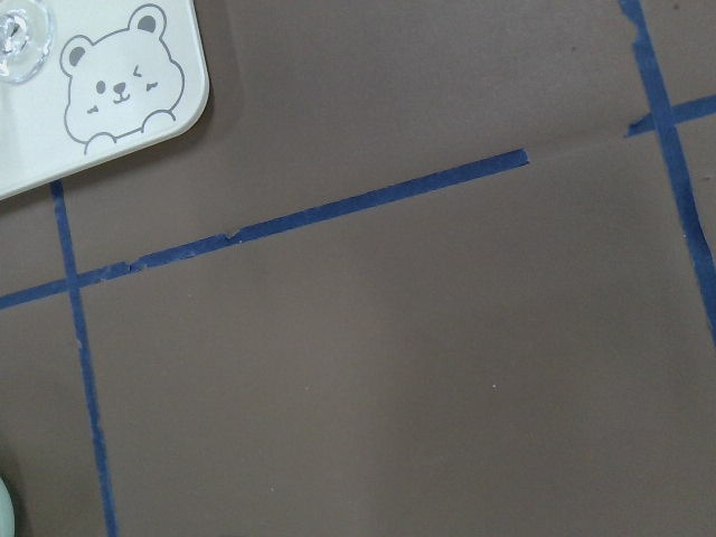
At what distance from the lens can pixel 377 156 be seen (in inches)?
12.60

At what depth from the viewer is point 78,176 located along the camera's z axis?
380 millimetres

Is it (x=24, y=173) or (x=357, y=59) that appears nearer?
(x=357, y=59)

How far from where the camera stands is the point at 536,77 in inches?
11.68

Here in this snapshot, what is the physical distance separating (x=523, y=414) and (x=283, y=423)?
14.7cm

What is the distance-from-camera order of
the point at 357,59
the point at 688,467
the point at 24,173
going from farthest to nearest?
the point at 24,173 > the point at 357,59 > the point at 688,467

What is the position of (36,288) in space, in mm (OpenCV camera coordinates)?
(-242, 16, 387)

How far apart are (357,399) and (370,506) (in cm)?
6.4

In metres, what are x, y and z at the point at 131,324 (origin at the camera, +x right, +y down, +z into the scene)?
(-0.160, 0.041, 0.363)

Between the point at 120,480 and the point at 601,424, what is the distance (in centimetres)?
31.6

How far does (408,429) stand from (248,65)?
0.256 m

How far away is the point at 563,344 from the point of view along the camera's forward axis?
28.8 centimetres

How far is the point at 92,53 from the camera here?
0.379 m

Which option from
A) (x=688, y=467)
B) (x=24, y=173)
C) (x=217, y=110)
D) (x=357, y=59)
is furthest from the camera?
(x=24, y=173)

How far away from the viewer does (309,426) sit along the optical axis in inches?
12.83

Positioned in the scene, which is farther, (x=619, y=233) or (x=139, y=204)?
(x=139, y=204)

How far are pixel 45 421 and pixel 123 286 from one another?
0.392 ft

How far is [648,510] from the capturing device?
0.898ft

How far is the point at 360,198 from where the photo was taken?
0.322m

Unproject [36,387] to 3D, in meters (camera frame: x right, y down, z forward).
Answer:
(-0.240, 0.090, 0.384)

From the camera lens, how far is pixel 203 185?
35.2 cm

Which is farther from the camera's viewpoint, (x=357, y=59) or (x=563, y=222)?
(x=357, y=59)

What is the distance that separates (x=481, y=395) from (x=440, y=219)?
0.105 metres
